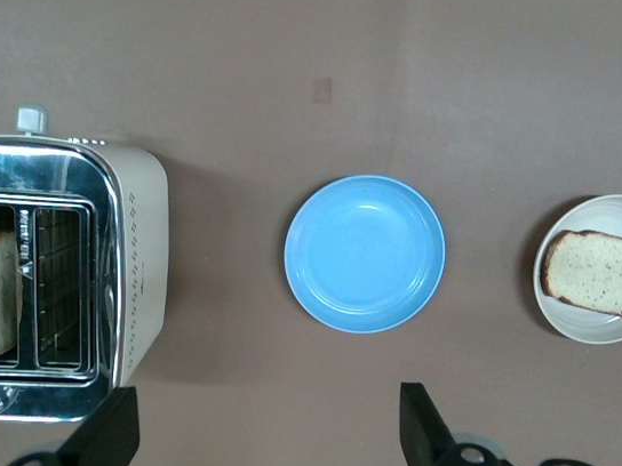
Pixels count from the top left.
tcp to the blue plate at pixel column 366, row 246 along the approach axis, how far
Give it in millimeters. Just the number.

393

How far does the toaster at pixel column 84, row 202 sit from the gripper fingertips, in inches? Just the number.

10.5

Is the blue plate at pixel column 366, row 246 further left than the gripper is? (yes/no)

no

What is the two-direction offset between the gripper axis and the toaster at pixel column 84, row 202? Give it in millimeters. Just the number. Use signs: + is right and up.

[-164, 65]

